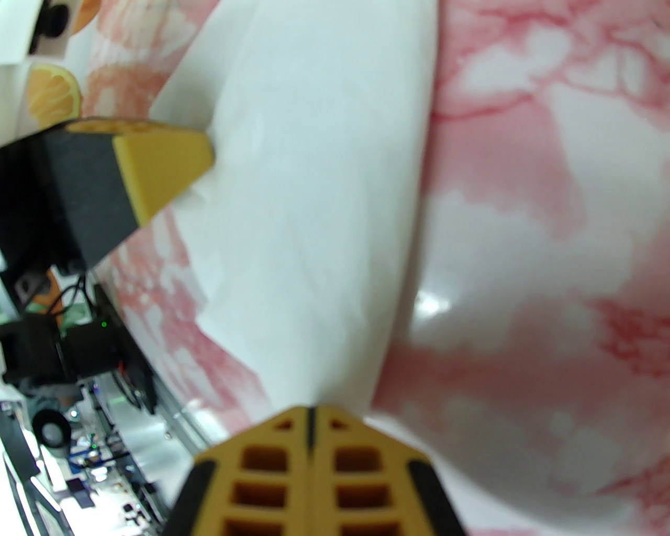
Query: What is the true 3D distance from pixel <170, 193> to pixel <160, 374>? Measure in cm.
Result: Pixel <170, 193> and pixel <160, 374> sit about 19.8 centimetres from each other.
Query: depth check: pixel <390, 444> vs pixel <160, 374>, which is farther
Result: Between pixel <390, 444> and pixel <160, 374>, the greater distance from the camera belongs to pixel <160, 374>.
Query: What distance is pixel <163, 181> from the camera at? Measure in cm.
Result: The z-distance from the camera to pixel <163, 181> is 11.7 centimetres.
